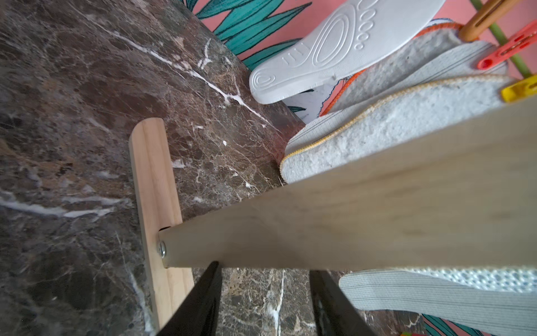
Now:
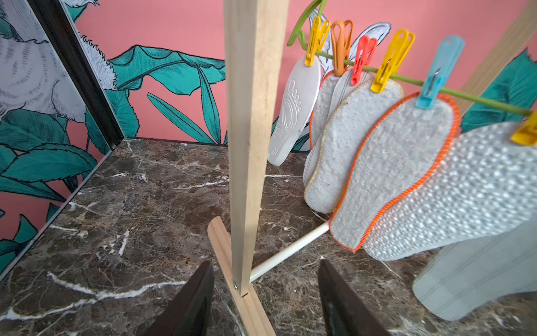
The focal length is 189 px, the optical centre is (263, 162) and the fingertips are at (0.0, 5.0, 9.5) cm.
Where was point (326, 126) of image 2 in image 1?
[389, 97]
